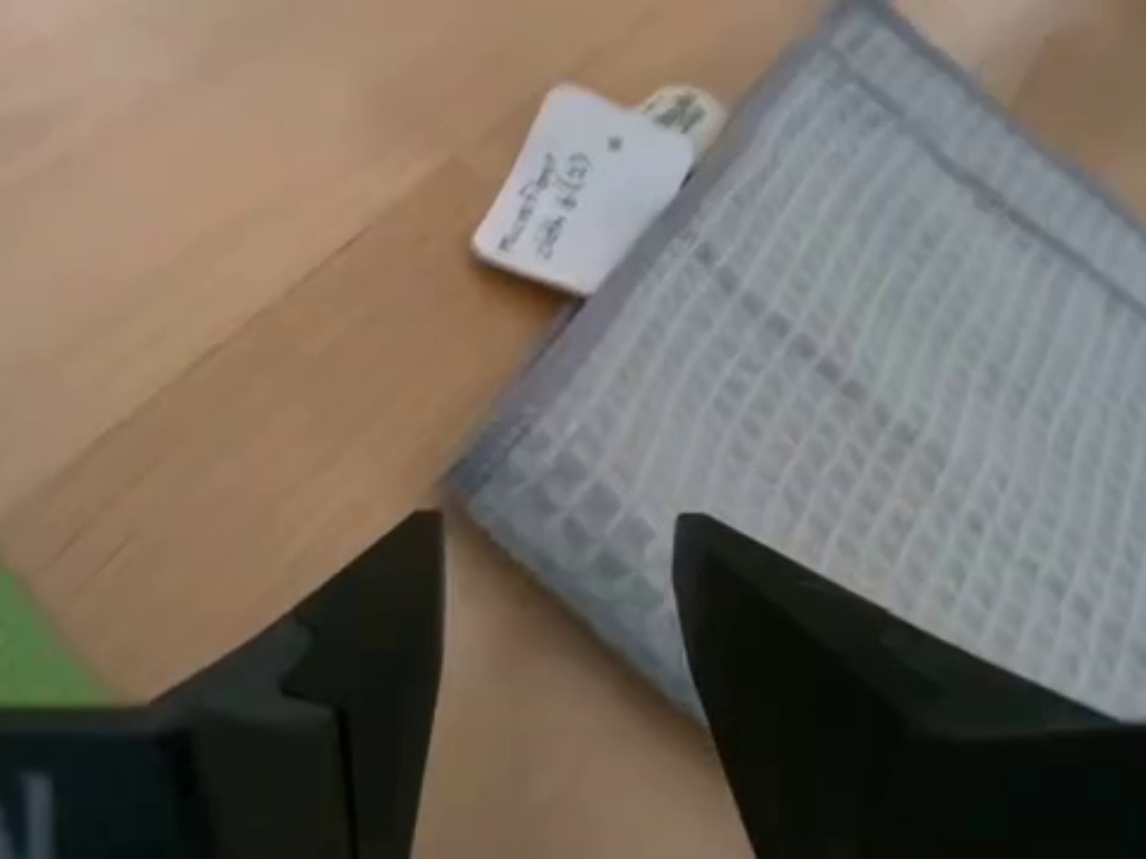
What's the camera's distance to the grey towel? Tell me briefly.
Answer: Maybe 7.3 inches.
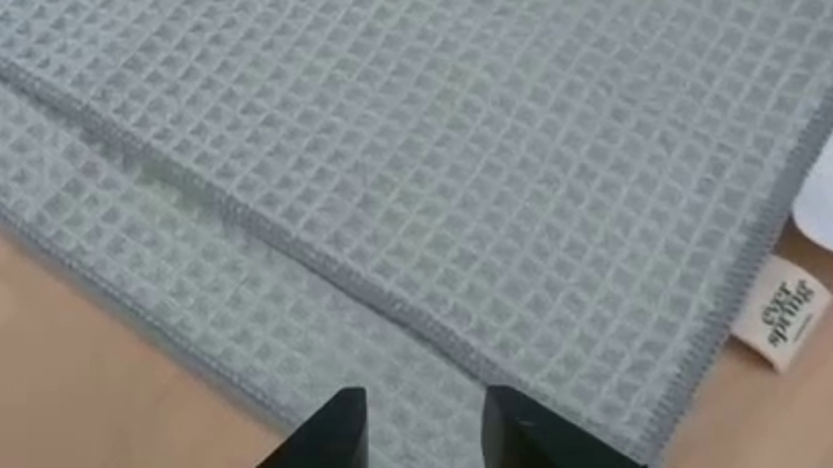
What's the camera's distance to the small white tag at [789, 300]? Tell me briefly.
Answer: Maybe 6.8 inches.
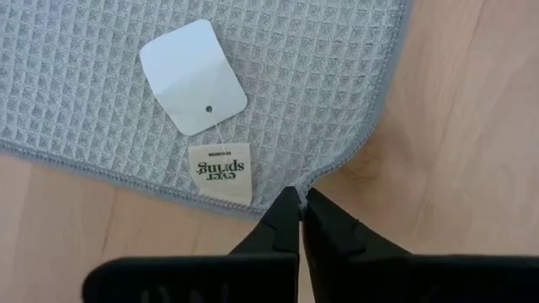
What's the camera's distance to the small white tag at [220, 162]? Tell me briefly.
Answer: Maybe 4.9 inches.
